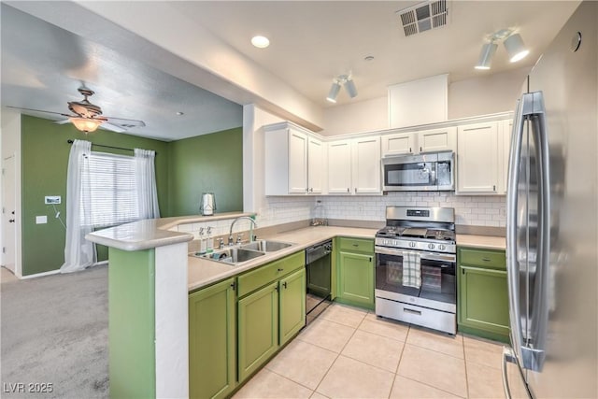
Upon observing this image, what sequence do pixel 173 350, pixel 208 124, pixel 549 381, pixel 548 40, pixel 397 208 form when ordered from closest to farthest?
pixel 549 381
pixel 173 350
pixel 548 40
pixel 397 208
pixel 208 124

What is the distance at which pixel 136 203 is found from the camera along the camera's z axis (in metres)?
5.77

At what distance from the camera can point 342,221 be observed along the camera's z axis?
4.02 meters

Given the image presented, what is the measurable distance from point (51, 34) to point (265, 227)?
2655 millimetres

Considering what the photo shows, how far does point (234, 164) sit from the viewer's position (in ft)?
17.8

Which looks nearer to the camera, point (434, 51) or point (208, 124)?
point (434, 51)

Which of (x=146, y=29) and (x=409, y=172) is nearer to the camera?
(x=146, y=29)

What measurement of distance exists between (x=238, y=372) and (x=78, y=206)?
4.84 m

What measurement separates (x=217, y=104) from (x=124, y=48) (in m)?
2.13

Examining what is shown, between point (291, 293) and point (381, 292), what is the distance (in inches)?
44.9

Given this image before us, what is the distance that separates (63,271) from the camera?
469cm

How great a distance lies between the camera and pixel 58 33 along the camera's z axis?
221 cm

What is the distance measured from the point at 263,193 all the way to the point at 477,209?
8.52 ft

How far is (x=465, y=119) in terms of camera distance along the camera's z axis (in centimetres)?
285

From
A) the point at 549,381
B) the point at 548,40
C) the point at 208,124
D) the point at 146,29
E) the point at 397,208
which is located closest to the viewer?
the point at 549,381

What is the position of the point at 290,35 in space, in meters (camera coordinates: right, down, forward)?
(-0.08, -1.50, 2.36)

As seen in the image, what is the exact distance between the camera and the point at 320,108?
414 centimetres

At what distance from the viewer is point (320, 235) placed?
10.3ft

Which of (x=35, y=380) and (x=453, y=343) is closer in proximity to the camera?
(x=35, y=380)

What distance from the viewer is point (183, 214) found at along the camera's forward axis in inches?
249

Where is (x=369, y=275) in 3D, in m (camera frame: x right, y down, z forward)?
(0.84, 0.90, 3.06)

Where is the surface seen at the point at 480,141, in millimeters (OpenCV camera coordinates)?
(1977, -630, 2805)

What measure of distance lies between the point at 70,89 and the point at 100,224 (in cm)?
284
